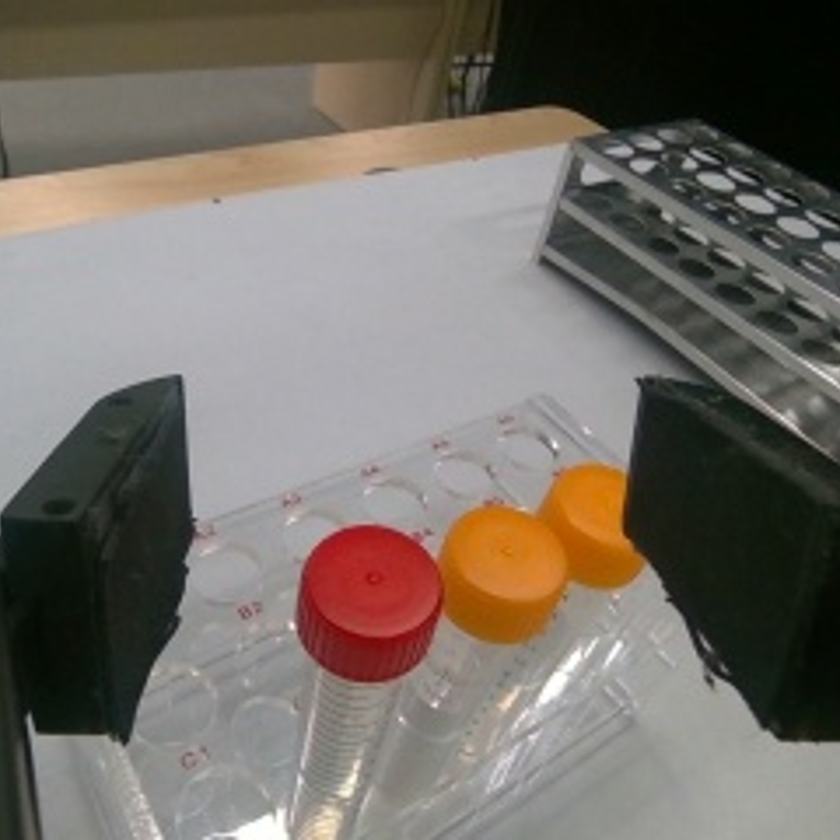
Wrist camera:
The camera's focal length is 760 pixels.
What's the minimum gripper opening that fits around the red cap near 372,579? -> 0.8 in
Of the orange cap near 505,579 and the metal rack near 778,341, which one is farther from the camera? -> the metal rack
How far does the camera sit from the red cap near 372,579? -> 4.3 in
